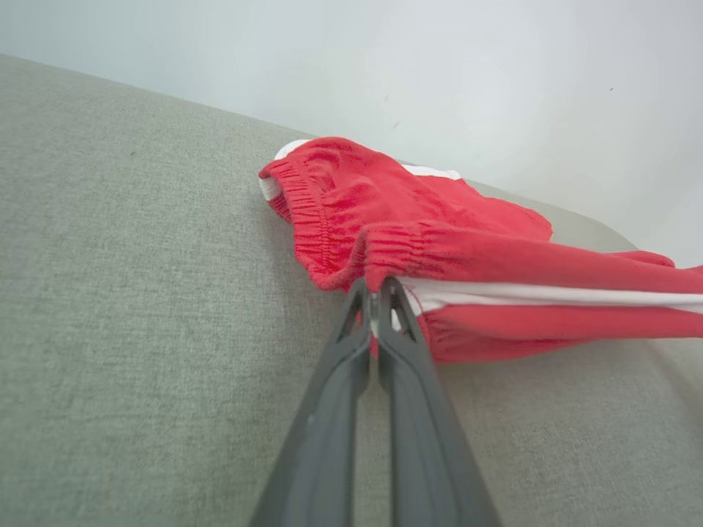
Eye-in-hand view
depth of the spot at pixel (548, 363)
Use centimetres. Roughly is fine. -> Its depth is about 22 centimetres.
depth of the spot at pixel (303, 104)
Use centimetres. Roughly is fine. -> Its depth is about 53 centimetres.
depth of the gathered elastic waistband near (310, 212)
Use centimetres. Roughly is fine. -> Its depth is about 17 centimetres.
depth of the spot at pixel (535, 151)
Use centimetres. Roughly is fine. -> Its depth is about 66 centimetres.
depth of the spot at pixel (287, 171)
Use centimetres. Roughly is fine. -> Its depth is about 19 centimetres.
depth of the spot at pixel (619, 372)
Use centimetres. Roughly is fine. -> Its depth is about 24 centimetres.
